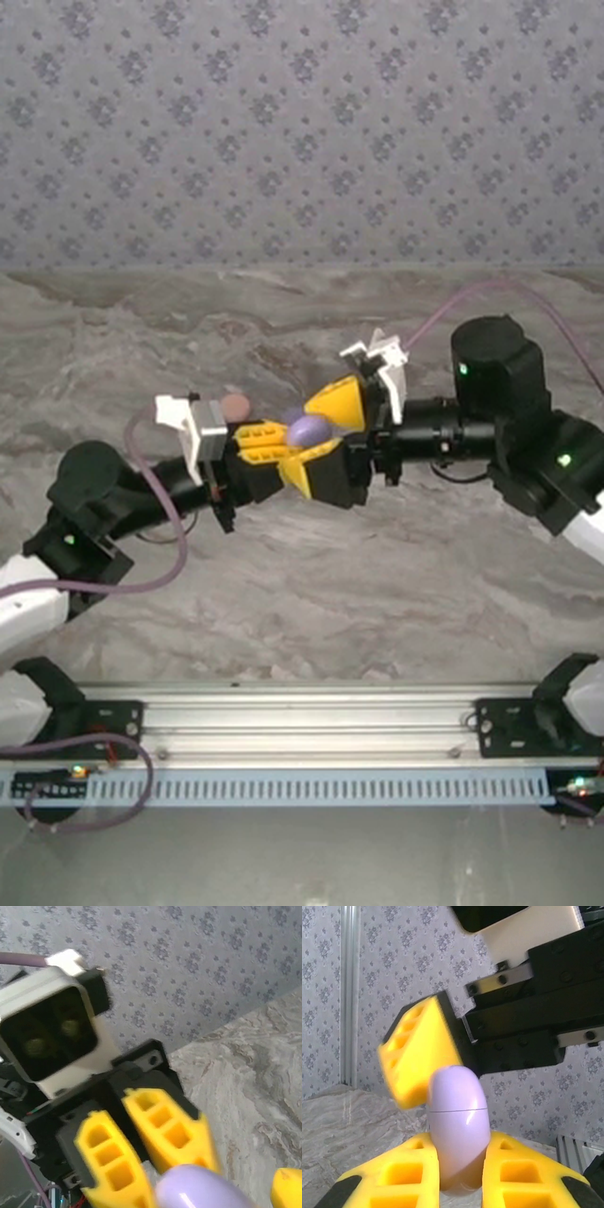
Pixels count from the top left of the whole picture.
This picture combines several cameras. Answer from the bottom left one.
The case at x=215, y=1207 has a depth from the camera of 8.1 centimetres.
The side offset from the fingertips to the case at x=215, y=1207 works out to 2.4 centimetres right.
